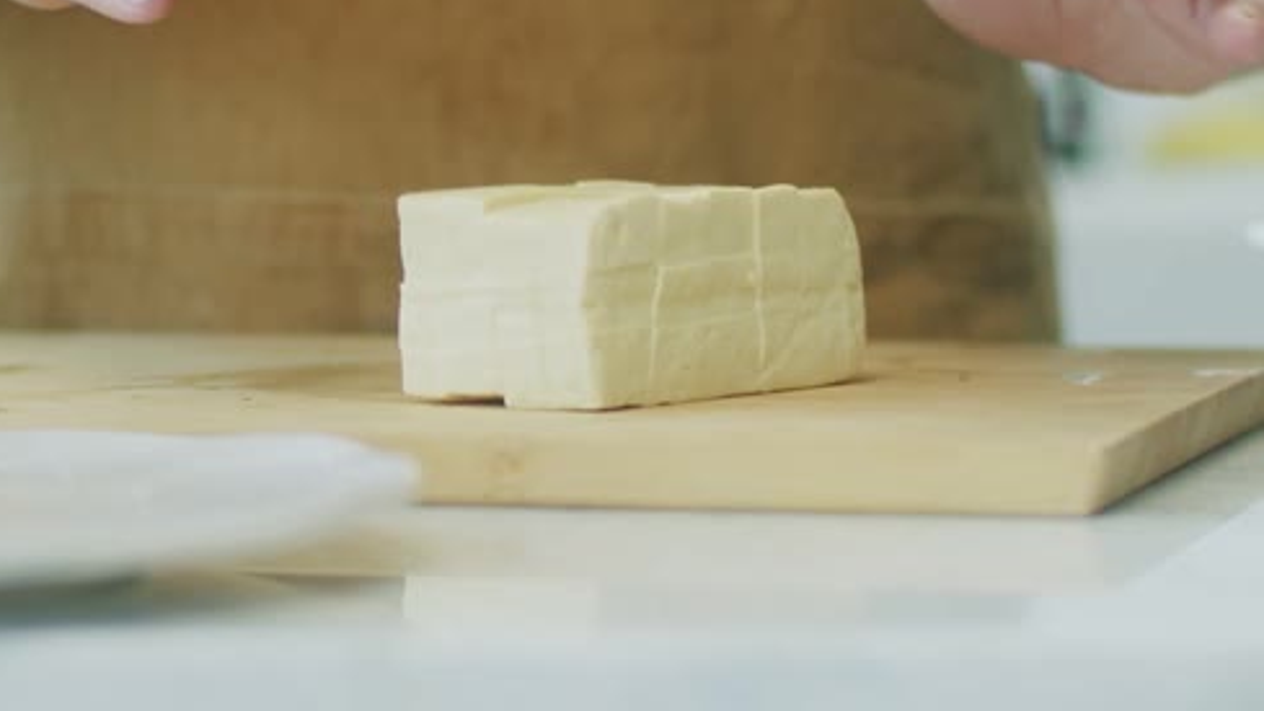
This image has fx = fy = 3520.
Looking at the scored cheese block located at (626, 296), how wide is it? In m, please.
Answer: 0.061 meters.
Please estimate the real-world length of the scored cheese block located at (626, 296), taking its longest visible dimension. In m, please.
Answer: 0.125 meters.
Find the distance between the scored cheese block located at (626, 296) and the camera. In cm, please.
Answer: 95.3 centimeters.
